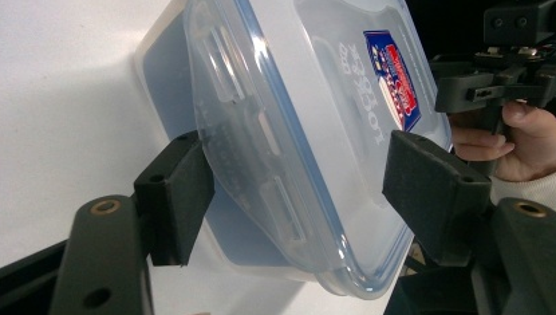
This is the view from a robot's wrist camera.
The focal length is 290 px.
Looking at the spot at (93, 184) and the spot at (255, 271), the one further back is the spot at (255, 271).
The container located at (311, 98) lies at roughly 3.4 inches from the camera.
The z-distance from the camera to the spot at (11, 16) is 3.9 inches.
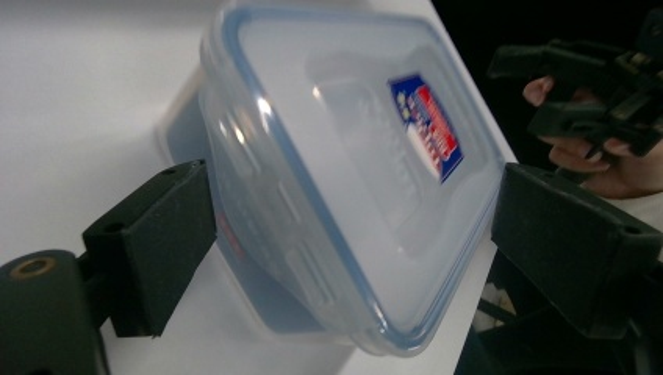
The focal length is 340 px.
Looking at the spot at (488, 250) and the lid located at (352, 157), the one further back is the spot at (488, 250).
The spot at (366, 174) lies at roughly 4.5 inches from the camera.
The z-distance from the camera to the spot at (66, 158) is 4.6 inches.
